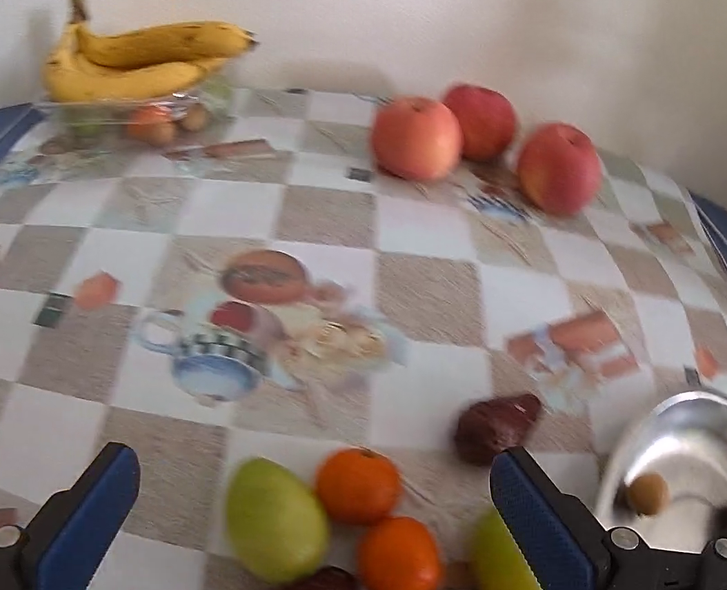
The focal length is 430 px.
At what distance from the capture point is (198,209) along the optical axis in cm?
27.6

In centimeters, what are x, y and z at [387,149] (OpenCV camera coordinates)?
(2.1, -11.2, 31.3)

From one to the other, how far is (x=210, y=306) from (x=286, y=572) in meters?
0.15

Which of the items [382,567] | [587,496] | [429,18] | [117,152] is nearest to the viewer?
[382,567]

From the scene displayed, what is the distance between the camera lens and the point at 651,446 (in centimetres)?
20.1

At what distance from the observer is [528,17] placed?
35.8cm

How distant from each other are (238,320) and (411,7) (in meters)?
0.36

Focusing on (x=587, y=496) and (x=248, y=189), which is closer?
(x=587, y=496)

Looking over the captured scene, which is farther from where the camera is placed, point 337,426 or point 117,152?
point 117,152

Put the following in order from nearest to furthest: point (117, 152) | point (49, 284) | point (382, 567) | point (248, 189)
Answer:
point (382, 567) → point (49, 284) → point (248, 189) → point (117, 152)

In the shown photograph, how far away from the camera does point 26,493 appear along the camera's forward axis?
140 mm

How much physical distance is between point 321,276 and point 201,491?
14.0 cm

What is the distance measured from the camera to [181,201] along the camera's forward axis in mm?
280

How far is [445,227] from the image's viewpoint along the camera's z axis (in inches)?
11.51

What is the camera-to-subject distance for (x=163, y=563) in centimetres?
13.9

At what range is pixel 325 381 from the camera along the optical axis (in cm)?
21.1

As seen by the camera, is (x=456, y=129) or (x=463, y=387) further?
(x=456, y=129)

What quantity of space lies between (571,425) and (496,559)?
0.343 feet

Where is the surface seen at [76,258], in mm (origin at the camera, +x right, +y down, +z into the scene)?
(-188, -27, 234)

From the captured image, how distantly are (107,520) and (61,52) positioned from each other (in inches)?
16.85

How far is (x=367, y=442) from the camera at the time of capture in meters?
0.19

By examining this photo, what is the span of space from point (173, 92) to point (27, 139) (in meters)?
0.21

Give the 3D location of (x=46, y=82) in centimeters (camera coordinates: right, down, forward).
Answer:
(-29.0, -21.2, 28.0)
